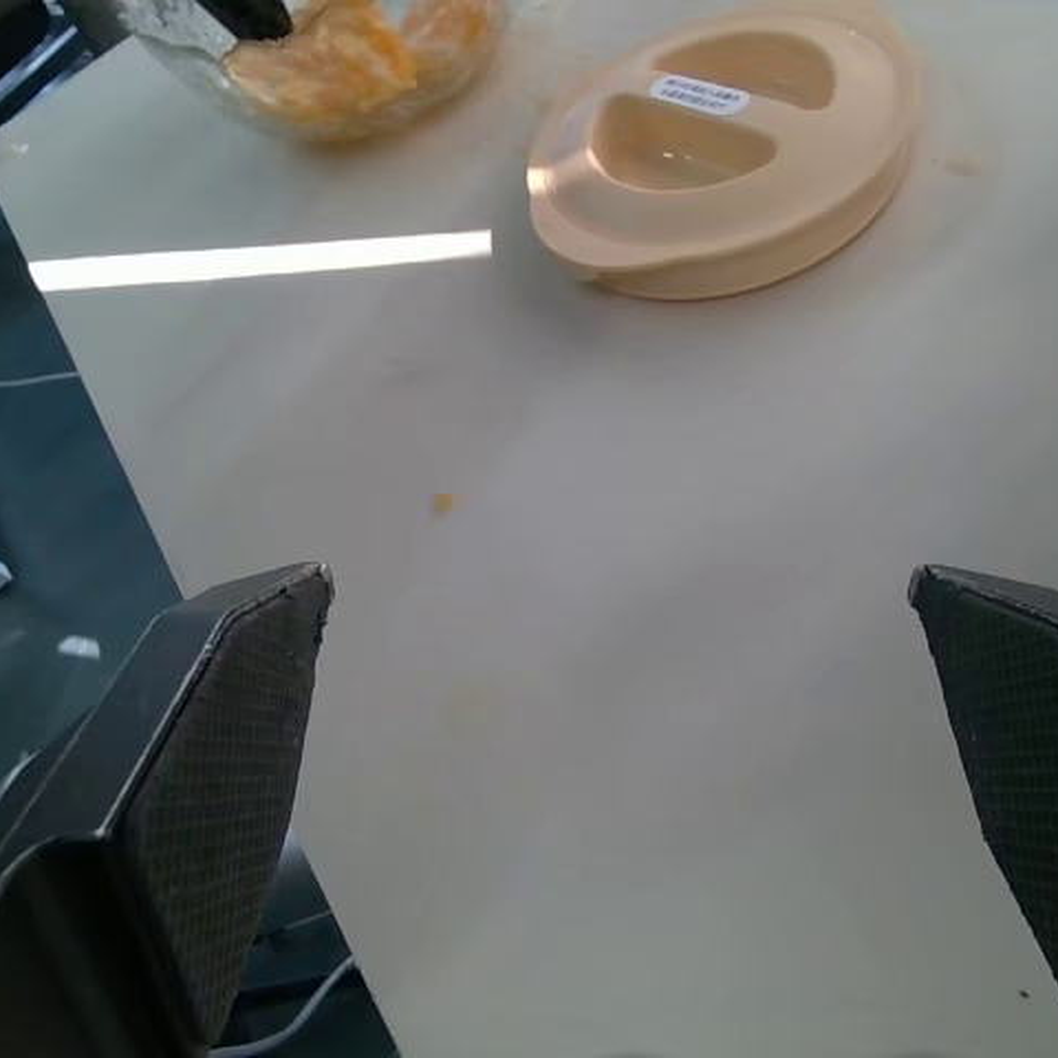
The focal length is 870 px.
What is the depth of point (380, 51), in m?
0.36
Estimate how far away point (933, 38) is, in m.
0.30
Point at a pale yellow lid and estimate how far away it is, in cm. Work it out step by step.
Location: (730, 153)
Edges: (535, 219), (915, 92)
Span in the image = sqrt((915 - 535)^2 + (219 - 92)^2) = 401 px
Real span ≈ 12.5 cm
Distance from the camera = focal length * real span / span in the image = 870 * 12.5 / 401 = 27.1 cm
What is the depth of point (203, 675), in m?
0.07
